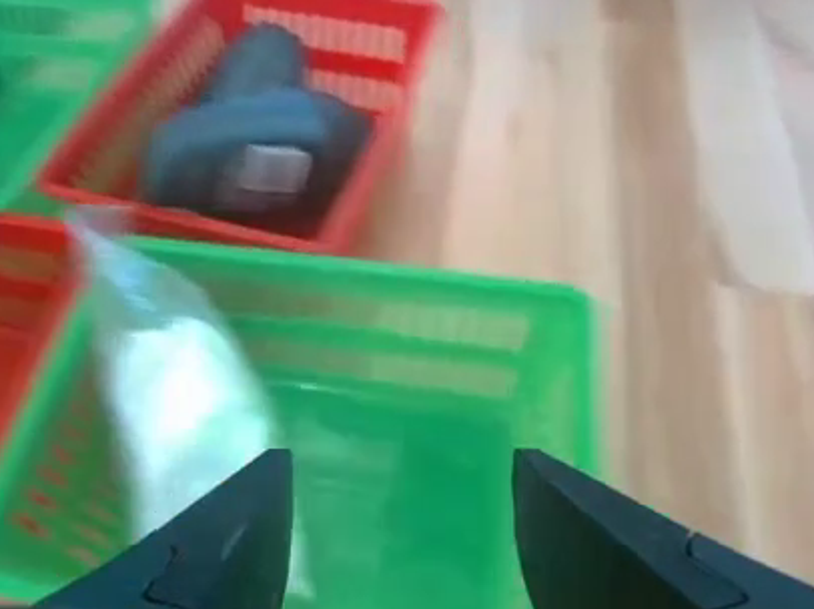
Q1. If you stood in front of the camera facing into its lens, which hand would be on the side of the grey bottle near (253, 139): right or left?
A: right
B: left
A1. A

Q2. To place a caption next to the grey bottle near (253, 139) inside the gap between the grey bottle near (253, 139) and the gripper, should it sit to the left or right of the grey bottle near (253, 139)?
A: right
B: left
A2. A

